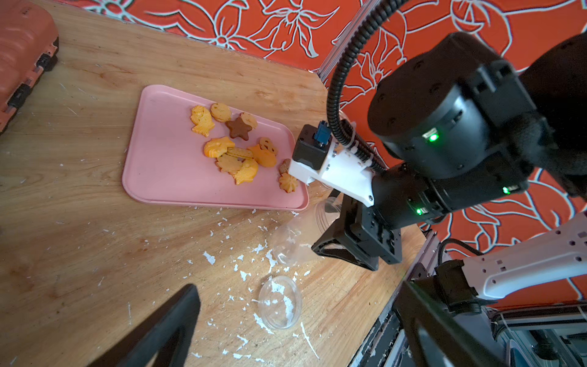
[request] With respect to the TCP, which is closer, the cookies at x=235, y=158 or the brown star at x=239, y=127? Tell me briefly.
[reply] The cookies is the closer one.
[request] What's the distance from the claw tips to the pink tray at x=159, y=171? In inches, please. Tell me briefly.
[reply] roughly 11.8 inches
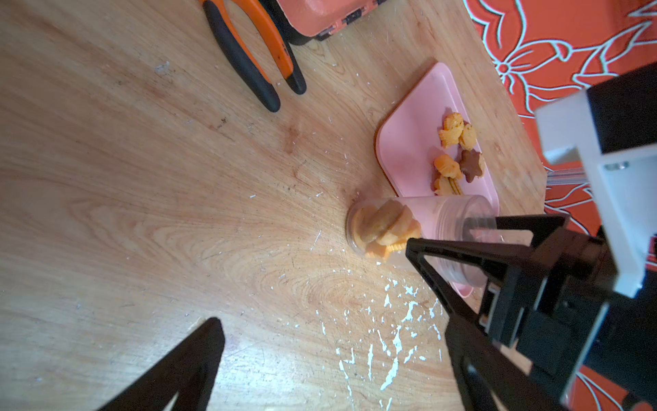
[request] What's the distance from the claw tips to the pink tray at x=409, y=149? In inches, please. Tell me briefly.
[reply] roughly 10.7 inches
